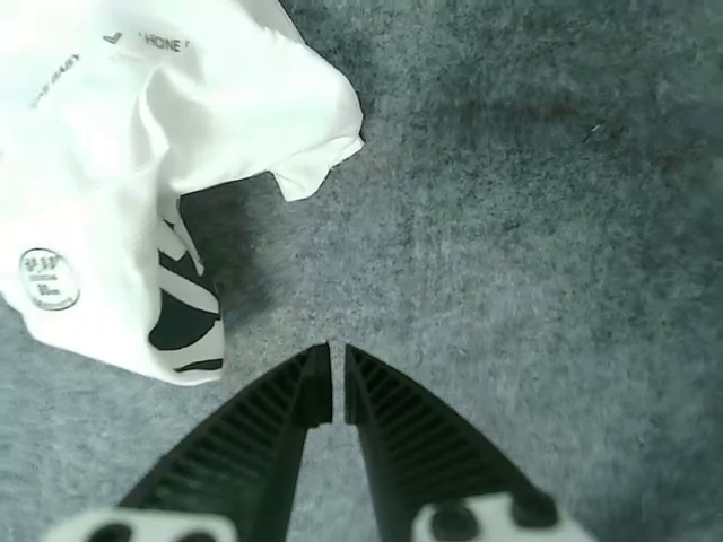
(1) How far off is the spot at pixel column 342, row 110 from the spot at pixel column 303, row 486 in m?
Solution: Approximately 0.183 meters
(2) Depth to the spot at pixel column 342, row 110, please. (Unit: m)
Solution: Approximately 0.185 meters
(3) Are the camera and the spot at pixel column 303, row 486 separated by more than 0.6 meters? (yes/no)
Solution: No
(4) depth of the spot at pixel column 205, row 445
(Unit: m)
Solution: Approximately 0.094 meters
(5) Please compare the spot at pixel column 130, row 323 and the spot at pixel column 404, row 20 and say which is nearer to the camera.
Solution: The spot at pixel column 130, row 323
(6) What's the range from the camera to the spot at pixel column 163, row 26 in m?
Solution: Approximately 0.168 meters
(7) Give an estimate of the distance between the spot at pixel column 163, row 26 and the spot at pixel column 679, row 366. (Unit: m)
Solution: Approximately 0.245 meters
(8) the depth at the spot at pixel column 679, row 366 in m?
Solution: Approximately 0.224 meters
